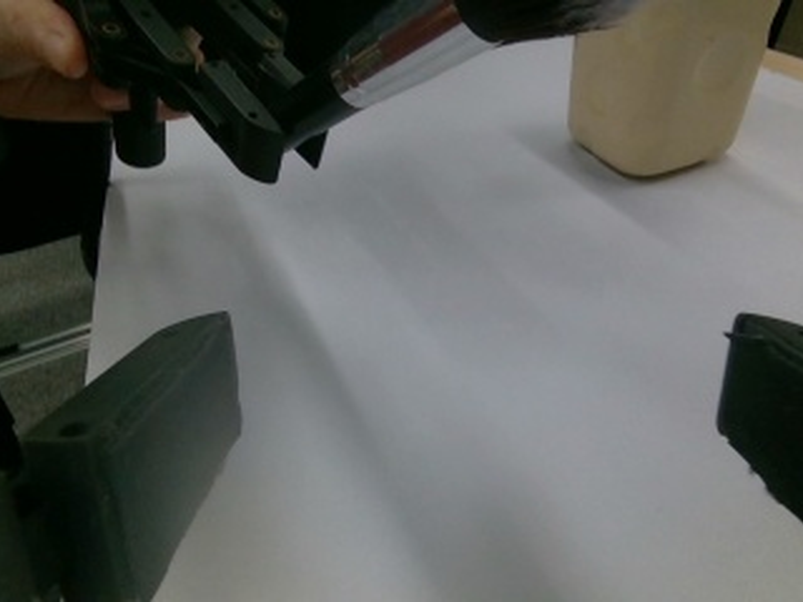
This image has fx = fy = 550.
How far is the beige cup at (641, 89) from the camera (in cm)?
29.2
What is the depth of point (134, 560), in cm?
6.1
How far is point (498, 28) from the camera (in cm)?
10.3
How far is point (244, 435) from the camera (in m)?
0.204
